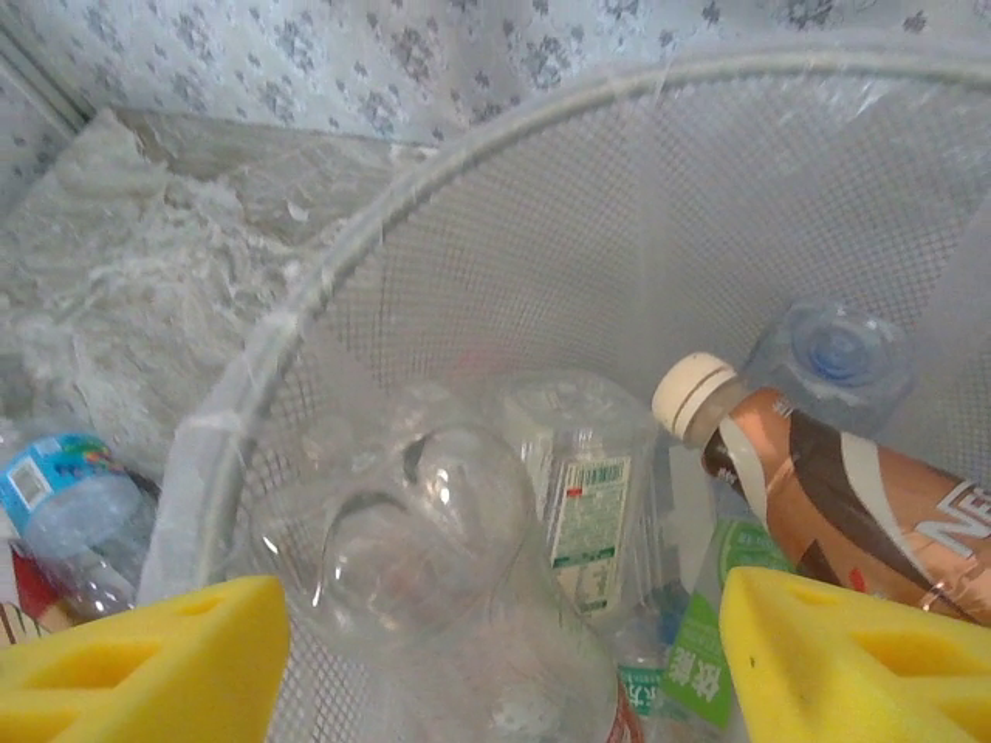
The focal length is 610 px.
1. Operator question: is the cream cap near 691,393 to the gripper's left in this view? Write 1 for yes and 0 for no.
0
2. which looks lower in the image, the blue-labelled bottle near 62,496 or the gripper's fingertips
The gripper's fingertips.
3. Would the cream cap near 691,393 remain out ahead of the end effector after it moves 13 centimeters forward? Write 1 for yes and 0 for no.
0
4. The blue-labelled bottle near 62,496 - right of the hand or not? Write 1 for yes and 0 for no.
0
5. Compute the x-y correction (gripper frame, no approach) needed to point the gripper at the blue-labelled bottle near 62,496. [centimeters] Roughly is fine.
28 centimeters left, then 17 centimeters down.
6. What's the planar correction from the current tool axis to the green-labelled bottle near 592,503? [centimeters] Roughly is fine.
3 centimeters right, then 6 centimeters down.
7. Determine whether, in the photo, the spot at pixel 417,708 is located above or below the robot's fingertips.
Below.
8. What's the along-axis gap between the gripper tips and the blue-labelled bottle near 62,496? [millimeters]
248 millimeters.
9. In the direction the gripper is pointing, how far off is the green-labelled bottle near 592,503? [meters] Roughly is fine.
0.10 meters.
